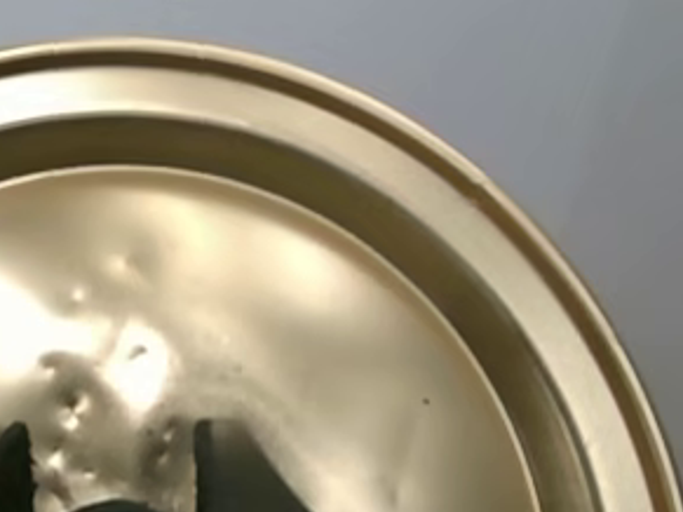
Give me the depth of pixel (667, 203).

Around 22.8 inches

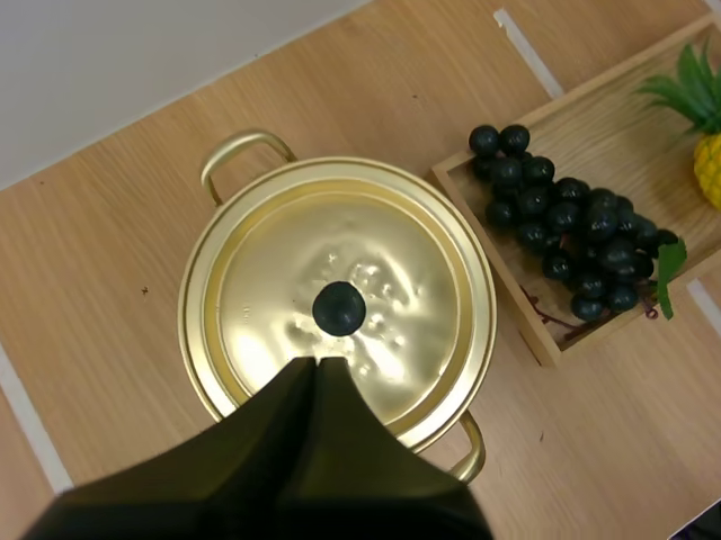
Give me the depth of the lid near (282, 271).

Around 9.4 inches

